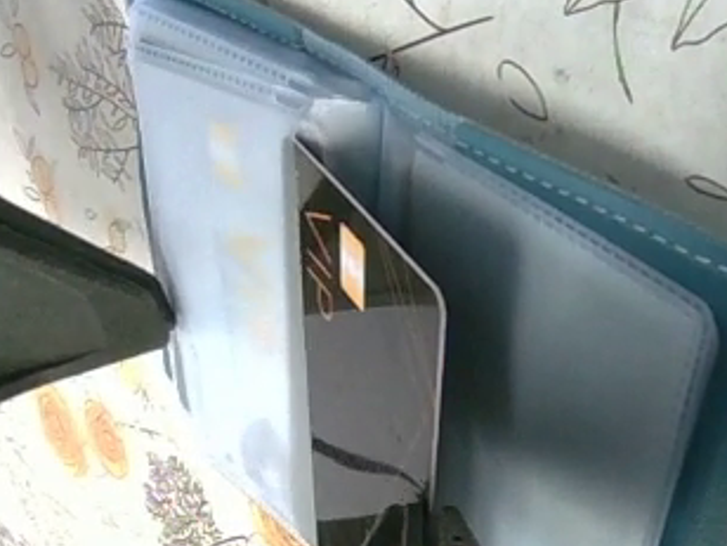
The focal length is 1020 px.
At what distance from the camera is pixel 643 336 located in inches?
4.75

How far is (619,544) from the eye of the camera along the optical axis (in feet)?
0.42

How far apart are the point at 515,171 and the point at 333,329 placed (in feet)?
0.12

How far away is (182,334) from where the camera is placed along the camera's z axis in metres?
0.22

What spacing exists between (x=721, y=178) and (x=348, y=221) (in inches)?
2.01

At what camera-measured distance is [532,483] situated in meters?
0.14

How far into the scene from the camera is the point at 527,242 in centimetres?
13.5

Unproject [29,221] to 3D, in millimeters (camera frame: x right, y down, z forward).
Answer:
(-67, -10, 213)

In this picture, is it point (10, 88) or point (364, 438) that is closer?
point (364, 438)

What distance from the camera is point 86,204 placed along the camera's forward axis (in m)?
0.28

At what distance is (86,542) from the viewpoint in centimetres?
37.3

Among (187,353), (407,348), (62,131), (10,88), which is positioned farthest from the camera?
(10,88)

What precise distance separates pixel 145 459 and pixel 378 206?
0.563ft

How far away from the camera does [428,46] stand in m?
0.16

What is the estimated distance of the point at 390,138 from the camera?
157 millimetres

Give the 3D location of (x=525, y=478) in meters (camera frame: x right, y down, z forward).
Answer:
(0.022, 0.029, 0.138)

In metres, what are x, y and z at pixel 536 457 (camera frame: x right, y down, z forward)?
(0.024, 0.025, 0.135)

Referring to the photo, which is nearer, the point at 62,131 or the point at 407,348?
the point at 407,348

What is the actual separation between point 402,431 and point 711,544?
1.80 inches

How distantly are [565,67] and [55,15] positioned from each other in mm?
163

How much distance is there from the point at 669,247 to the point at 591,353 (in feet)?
0.05

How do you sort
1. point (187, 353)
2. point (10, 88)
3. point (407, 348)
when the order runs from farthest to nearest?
point (10, 88)
point (187, 353)
point (407, 348)

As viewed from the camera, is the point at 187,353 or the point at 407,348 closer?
the point at 407,348
